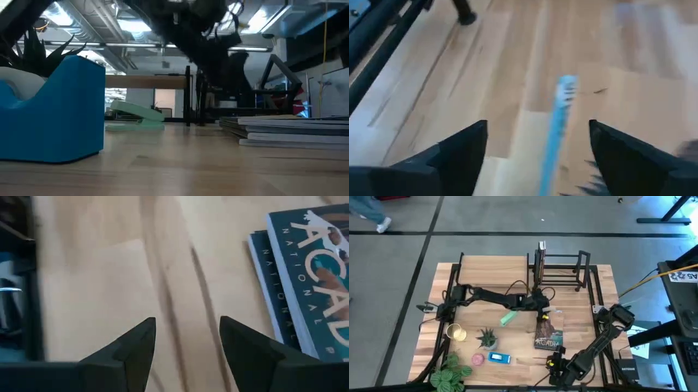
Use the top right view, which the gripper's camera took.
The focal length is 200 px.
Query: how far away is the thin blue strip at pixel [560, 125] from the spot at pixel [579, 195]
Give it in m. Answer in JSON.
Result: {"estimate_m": 0.064}
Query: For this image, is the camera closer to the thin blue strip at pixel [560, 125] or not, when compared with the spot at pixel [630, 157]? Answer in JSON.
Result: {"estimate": false}
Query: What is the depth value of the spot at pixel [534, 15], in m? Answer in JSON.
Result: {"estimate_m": 0.296}
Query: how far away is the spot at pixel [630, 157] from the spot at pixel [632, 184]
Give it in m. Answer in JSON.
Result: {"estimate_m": 0.009}
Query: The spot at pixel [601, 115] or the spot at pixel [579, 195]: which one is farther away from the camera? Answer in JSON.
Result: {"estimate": "spot at pixel [601, 115]"}
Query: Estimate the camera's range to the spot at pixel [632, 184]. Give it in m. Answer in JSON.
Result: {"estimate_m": 0.069}
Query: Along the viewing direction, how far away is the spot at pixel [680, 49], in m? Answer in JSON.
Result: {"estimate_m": 0.227}
